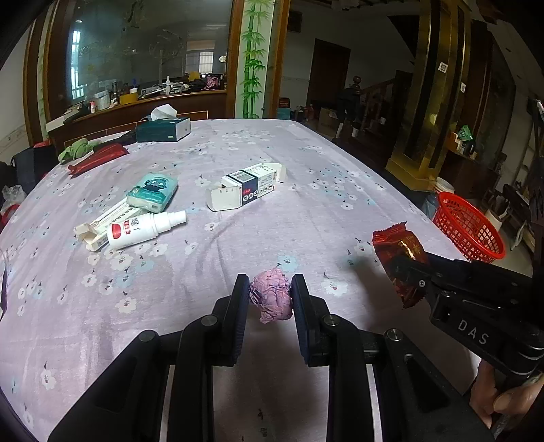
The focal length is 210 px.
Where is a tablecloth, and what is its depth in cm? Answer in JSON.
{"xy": [306, 177], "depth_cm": 36.0}
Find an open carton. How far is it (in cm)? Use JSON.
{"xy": [243, 192], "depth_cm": 26.5}
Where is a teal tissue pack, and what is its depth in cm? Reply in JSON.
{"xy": [153, 192], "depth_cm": 23.8}
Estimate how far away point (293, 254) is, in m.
0.217
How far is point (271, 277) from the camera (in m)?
0.113
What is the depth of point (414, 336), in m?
0.140
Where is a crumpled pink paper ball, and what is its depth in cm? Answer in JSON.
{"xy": [272, 298], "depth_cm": 10.6}
